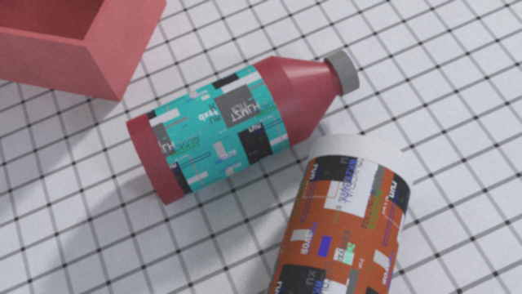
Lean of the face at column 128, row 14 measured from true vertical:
0°
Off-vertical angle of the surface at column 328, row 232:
84°
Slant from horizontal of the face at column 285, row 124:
61°
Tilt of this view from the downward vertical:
30°
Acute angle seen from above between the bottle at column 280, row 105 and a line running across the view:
24°
